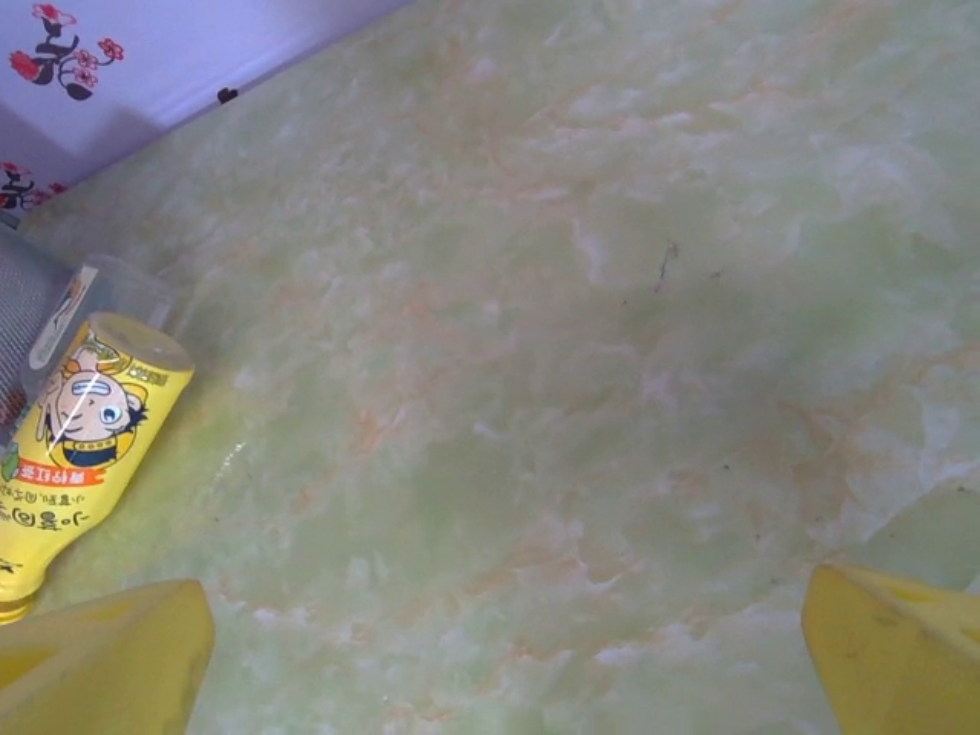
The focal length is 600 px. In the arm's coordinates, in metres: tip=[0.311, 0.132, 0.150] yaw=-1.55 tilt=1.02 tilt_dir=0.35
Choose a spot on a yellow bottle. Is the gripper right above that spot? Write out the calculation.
Yellow bottle: at (86, 429)
Spot straight below the gripper: (701, 649)
Error right in the image: about -0.307 m
Error up in the image: about 0.124 m
Image right, in the arm's axes = (cos(yaw), sin(yaw)) = (cos(-1.55), sin(-1.55)) = (0.021, -1.000)
Image up, in the arm's axes = (-sin(yaw), cos(yaw)) = (1.000, 0.021)
Move = error right * image right + error up * image up = -0.307 * (0.021, -1.000) + 0.124 * (1.000, 0.021) = (0.118, 0.310) m
Goal = tip + move = (0.311, 0.132) + (0.118, 0.310) = (0.429, 0.442) m
Distance to move = sqrt(0.118^2 + 0.310^2) = 0.332 m
Lined up (within 0.02 m)? 0.332 >= 0.02, so no
